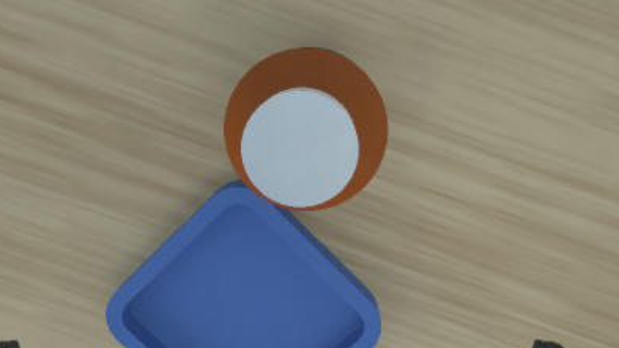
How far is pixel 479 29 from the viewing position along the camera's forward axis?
0.866 feet

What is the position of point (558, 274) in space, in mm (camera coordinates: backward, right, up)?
(-284, 112, -45)

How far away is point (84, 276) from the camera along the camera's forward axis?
29.2cm

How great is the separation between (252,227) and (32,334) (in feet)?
0.40

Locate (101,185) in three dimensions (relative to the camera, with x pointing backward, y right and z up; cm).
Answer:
(-28.3, -9.5, -0.5)

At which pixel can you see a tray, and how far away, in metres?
(244,315), 0.290 metres

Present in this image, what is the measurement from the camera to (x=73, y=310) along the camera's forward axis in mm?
296

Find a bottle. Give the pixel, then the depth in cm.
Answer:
(306, 129), 15.8 cm

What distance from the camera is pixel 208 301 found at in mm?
289

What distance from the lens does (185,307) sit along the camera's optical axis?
11.44 inches

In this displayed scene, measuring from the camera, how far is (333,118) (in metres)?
0.16

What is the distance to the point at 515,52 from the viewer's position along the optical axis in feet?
0.87

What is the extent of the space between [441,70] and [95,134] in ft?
0.51

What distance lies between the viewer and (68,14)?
269 mm
